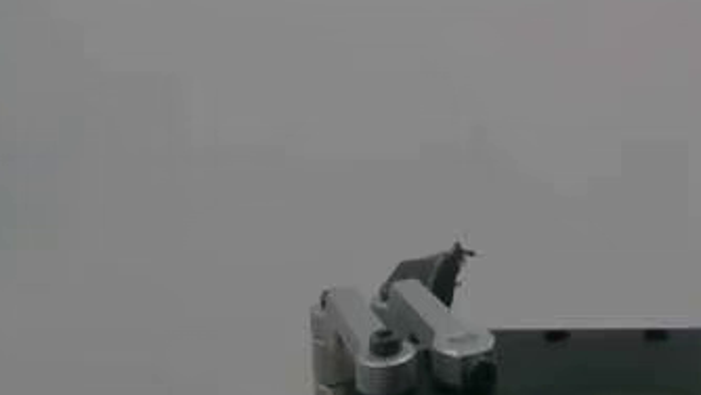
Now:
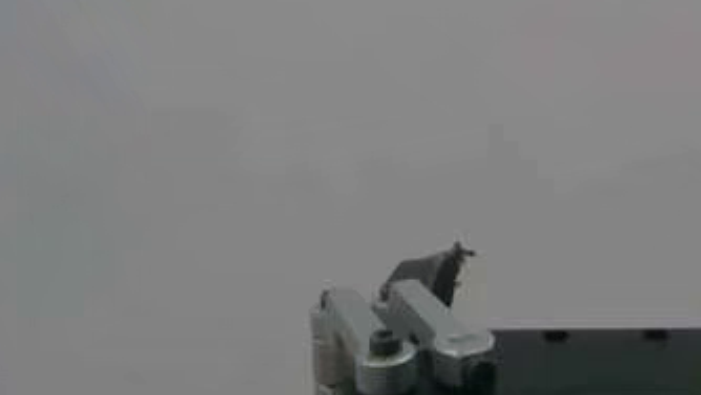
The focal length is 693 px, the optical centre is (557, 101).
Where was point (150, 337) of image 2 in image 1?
[106, 318]
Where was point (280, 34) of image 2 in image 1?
[236, 10]
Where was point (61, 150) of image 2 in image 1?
[8, 129]
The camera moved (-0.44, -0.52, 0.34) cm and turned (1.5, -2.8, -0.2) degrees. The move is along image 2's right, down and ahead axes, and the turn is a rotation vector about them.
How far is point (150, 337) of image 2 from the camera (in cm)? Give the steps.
Same point in image 1: (106, 318)
Lens distortion: small
Without the rotation = (106, 318) rotated by (-1.5, 2.8, 0.2) degrees = (148, 330)
Disparity in y = 330 - 337 = -7 px, too small to triangulate
Depth: about 67.6 cm
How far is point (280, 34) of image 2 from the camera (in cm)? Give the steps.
Same point in image 1: (236, 10)
Lens distortion: small
Without the rotation = (236, 10) rotated by (-1.5, 2.8, 0.2) degrees = (277, 29)
Disparity in y = 29 - 34 = -5 px, too small to triangulate
Depth: about 71.8 cm
